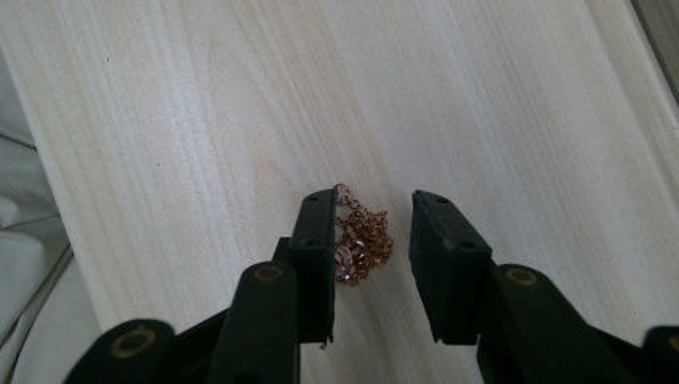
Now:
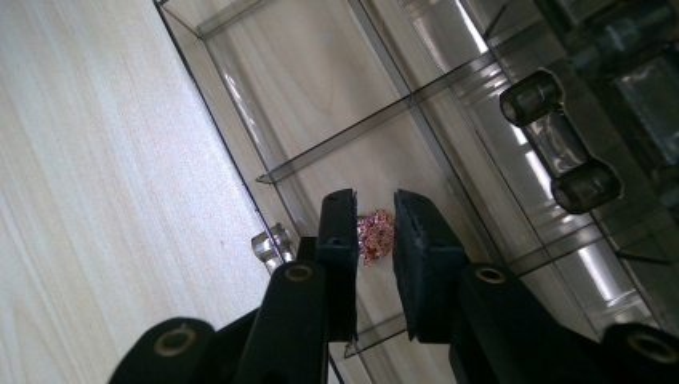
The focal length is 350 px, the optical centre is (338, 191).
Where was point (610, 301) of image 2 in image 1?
out of view
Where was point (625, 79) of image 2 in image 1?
out of view
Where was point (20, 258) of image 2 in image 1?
out of view
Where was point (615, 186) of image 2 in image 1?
out of view
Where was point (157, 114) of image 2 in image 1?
out of view
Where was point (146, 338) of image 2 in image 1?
on the gripper
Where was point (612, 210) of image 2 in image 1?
out of view
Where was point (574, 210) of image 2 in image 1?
out of view
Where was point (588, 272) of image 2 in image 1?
out of view
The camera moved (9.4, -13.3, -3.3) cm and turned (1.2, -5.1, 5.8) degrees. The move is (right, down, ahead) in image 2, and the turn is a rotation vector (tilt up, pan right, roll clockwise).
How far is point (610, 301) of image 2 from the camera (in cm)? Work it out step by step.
Match in image 1: out of view, so can't triangulate
Depth ~ 12.9 cm
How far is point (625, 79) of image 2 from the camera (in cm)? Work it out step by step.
Match in image 1: out of view, so can't triangulate
Depth ~ 5.2 cm
